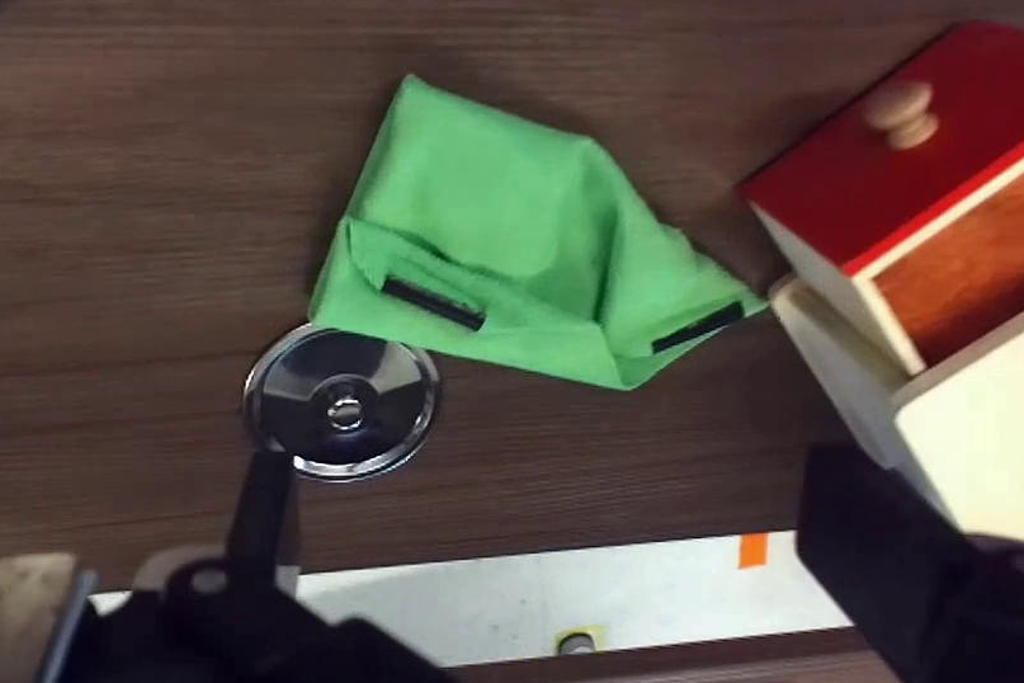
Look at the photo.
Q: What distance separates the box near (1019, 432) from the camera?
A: Measured from the camera, the box near (1019, 432) is 0.364 m away.
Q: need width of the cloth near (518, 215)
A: A gripper closing on the cloth near (518, 215) needs an opening of about 0.107 m.
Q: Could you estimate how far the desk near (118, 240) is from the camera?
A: The desk near (118, 240) has a depth from the camera of 0.402 m.
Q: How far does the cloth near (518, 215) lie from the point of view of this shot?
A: The cloth near (518, 215) is at a depth of 0.396 m.
